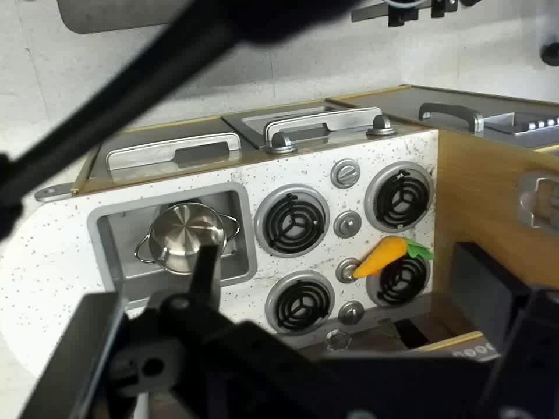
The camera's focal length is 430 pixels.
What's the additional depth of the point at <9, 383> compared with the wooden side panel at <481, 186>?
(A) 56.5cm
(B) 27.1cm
(A)
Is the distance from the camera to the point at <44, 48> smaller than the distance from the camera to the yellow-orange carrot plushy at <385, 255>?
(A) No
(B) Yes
(A)
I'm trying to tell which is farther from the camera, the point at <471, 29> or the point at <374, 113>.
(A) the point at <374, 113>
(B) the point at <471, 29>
(B)
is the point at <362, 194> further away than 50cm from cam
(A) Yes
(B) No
(A)
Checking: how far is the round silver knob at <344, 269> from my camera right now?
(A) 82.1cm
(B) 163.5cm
(A)
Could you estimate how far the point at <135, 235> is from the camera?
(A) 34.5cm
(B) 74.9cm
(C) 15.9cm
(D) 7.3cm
(B)
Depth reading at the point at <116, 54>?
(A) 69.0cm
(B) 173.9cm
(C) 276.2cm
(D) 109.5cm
(D)
